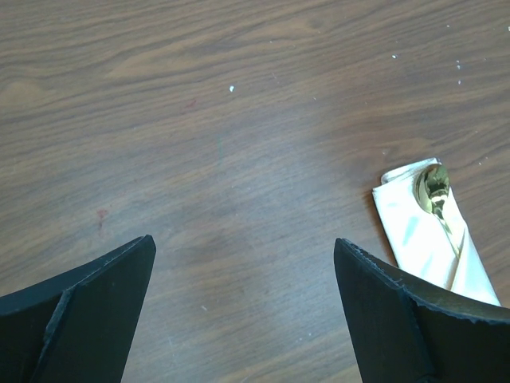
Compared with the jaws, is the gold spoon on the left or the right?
right
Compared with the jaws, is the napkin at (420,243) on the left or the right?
right
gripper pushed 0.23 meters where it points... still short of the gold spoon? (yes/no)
no
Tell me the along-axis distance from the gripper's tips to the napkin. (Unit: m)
about 0.088 meters
